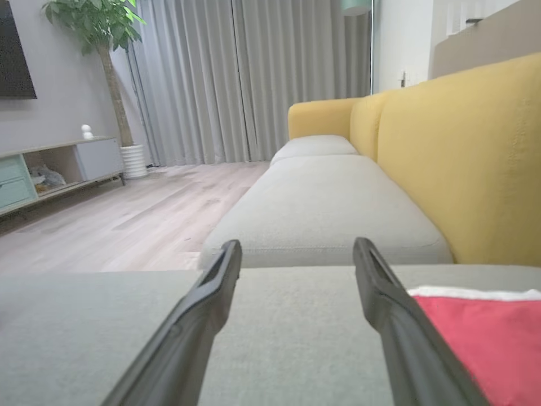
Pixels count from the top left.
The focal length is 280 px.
Of the potted plant at (96, 22) and the low cabinet at (17, 175), the camera is closer to the low cabinet.
From the viewpoint of this photo, the surface at (82, 279) is 0.5 m away.
Between the surface at (290, 231) and the surface at (270, 385), the greater distance from the camera belongs to the surface at (290, 231).
The photo places the surface at (207, 181) at a depth of 2.8 m.
The surface at (118, 227) has a depth from the camera of 1.8 m.
